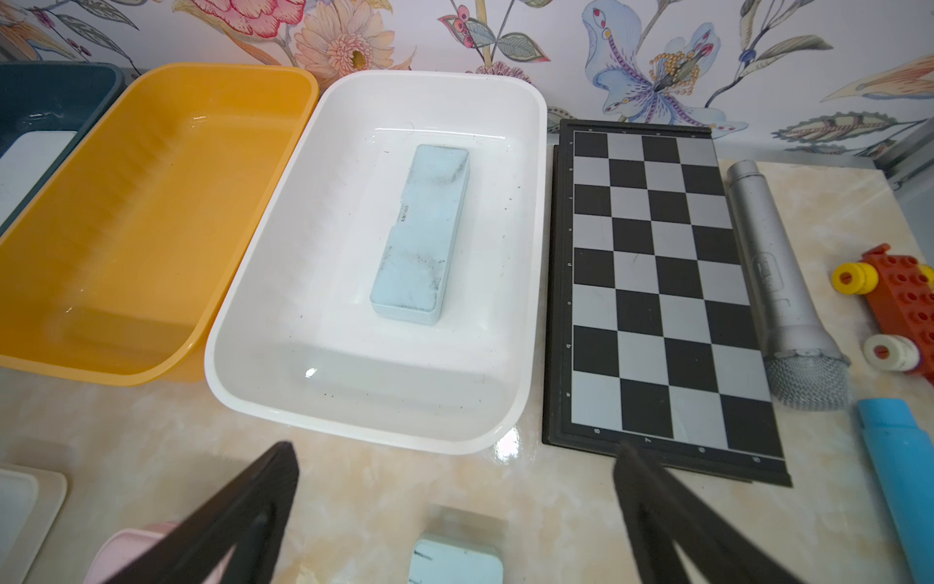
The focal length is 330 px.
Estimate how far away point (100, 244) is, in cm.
37.7
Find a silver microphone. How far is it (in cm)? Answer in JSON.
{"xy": [805, 361], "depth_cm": 24.6}
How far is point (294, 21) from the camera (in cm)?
38.5
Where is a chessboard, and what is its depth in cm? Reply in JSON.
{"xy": [653, 359], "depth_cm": 26.0}
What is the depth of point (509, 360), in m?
0.301
